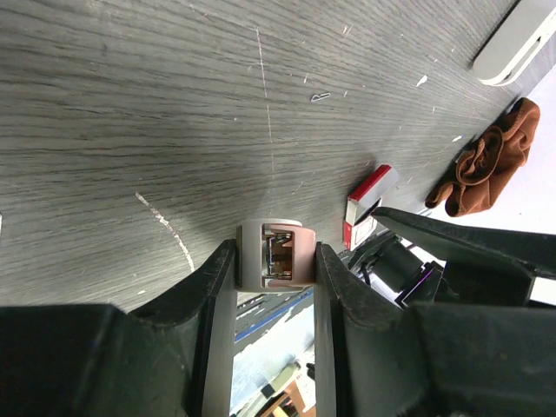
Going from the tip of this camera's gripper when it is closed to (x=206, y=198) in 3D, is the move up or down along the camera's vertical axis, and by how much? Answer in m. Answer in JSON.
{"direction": "up", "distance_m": 0.021}

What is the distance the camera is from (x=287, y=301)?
362mm

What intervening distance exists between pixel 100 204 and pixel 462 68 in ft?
0.844

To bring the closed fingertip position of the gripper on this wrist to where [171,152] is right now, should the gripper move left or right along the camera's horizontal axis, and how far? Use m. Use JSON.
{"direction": "left", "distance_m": 0.031}

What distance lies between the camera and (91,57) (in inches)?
2.85

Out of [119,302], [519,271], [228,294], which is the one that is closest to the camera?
[228,294]

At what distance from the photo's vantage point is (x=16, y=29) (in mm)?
61

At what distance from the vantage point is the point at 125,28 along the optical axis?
7.3cm

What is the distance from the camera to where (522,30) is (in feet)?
0.739

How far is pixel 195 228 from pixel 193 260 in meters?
0.024

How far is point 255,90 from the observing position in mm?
114

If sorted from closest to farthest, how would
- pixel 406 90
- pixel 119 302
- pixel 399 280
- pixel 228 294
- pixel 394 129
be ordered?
pixel 228 294 < pixel 119 302 < pixel 406 90 < pixel 394 129 < pixel 399 280

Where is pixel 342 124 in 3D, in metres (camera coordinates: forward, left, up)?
(0.174, -0.033, 0.044)

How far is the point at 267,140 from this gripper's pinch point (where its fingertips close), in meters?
0.047

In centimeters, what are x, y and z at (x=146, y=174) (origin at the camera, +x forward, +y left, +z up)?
(10.5, 4.1, 1.1)

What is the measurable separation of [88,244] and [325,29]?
10.7 cm

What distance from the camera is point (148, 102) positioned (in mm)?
89

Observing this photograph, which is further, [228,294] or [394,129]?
[394,129]

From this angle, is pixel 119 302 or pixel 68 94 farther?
pixel 119 302

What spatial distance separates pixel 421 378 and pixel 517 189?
2.483ft

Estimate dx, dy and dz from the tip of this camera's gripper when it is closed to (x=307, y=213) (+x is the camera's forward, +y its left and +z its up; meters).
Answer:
(0.076, -0.021, 0.015)

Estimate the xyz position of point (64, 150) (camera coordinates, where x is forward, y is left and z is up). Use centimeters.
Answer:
(8.2, 5.2, 1.4)

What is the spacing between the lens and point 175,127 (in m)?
0.101

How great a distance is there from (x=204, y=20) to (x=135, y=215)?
6.5 centimetres

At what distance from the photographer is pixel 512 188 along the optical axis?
649mm

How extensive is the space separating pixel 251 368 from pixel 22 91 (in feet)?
0.250

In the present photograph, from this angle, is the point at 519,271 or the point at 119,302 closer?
the point at 119,302
